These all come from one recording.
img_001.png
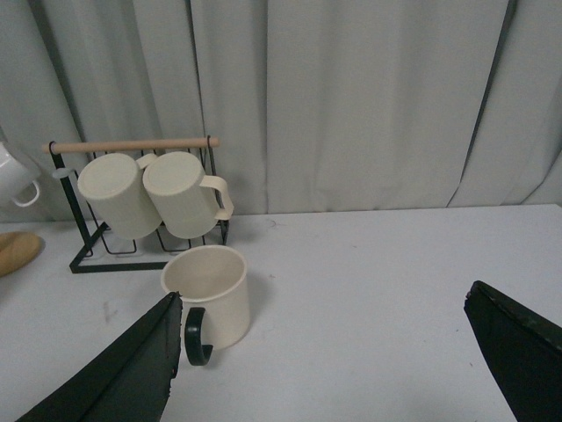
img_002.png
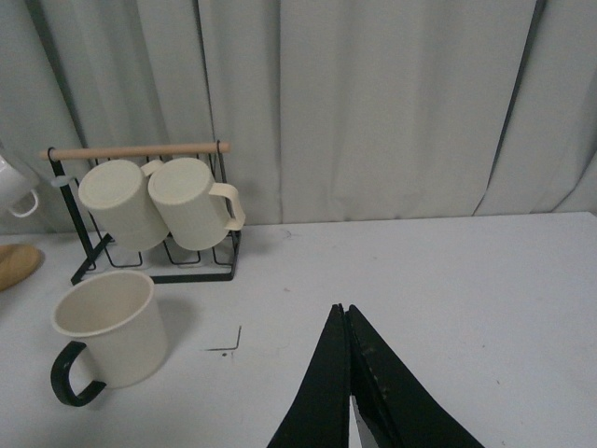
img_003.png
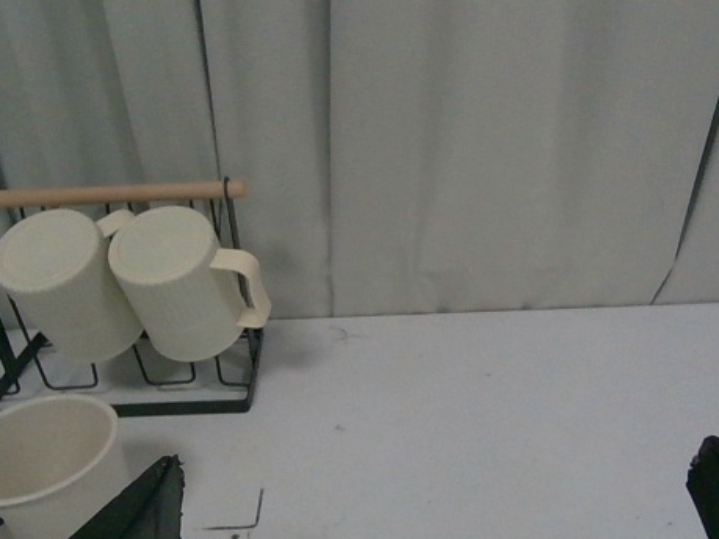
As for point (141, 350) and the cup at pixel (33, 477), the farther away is point (141, 350).
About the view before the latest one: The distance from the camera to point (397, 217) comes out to 650 millimeters.
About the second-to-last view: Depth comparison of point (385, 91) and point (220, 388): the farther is point (385, 91).
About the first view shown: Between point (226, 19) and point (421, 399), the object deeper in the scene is point (226, 19).
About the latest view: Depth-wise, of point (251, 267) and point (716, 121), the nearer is point (251, 267).
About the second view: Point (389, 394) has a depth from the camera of 66 millimeters.
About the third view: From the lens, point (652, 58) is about 507 millimeters away.
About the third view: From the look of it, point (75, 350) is 469 millimeters from the camera.
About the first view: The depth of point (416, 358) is 381 millimeters.
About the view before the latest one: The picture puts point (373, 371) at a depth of 72 millimeters.
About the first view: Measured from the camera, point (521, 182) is 620 millimeters away.
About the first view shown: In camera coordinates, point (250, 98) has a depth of 514 millimeters.
